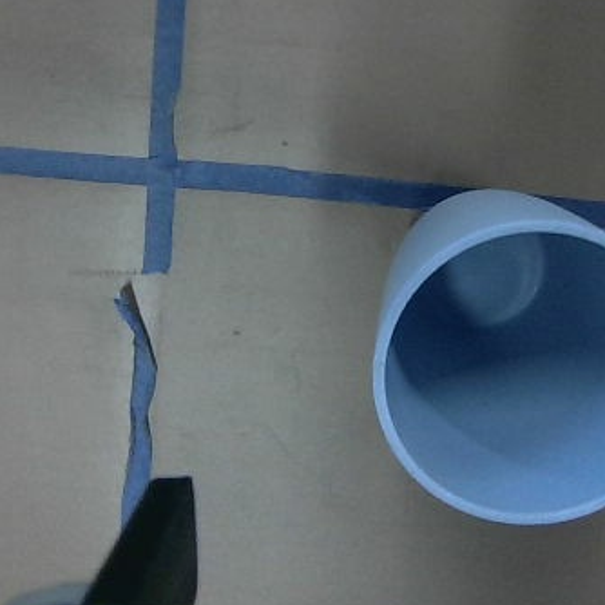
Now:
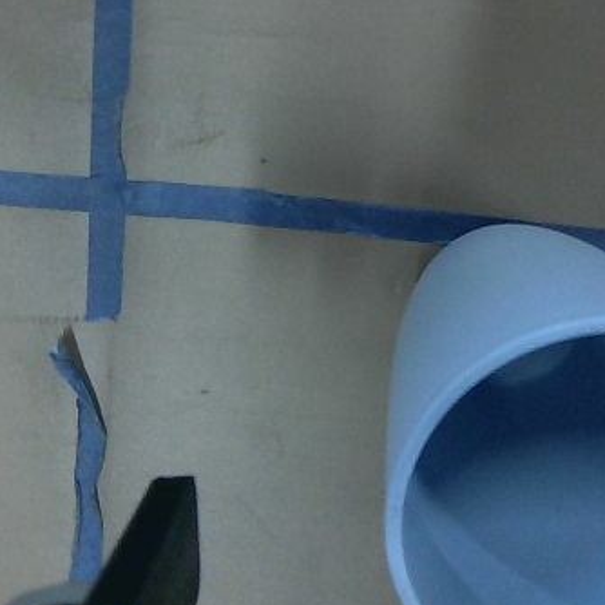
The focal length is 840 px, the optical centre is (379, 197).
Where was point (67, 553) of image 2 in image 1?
[124, 471]
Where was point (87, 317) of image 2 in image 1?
[144, 272]
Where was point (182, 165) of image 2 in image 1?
[220, 148]
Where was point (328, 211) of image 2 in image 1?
[336, 183]
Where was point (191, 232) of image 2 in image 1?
[227, 202]
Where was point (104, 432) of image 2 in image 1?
[154, 366]
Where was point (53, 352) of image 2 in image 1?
[116, 299]
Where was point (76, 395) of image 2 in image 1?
[134, 335]
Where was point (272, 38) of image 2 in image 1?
[291, 47]
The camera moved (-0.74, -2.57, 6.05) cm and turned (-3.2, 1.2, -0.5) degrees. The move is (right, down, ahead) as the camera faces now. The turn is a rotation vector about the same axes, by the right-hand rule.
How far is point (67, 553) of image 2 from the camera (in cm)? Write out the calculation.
Same point in image 1: (124, 471)
Lens distortion: small
Without the rotation = (124, 471) rotated by (3.2, -1.2, 0.5) degrees = (107, 419)
Parallax in y = 419 − 553 = -134 px
Pixels from centre = 419 − 197 = 222 px
Depth = (focal length × move down − pixels from centre × move ahead) ÷ parallax = (840 × (-2.57) − 222 × 6.05) ÷ (-134) = (-2158.8 − 1343.1) ÷ (-134) = -3501.9 ÷ (-134) = 26.1 cm
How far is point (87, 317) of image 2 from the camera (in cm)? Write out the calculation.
Same point in image 1: (144, 272)
Lens distortion: small
Without the rotation = (144, 272) rotated by (3.2, -1.2, 0.5) degrees = (125, 223)
Parallax in y = 223 − 317 = -94 px
Pixels from centre = 223 − 197 = 26 px
Depth = (focal length × move down − pixels from centre × move ahead) ÷ parallax = (840 × (-2.57) − 26 × 6.05) ÷ (-94) = (-2158.8 − 157.3) ÷ (-94) = -2316.1 ÷ (-94) = 24.6 cm
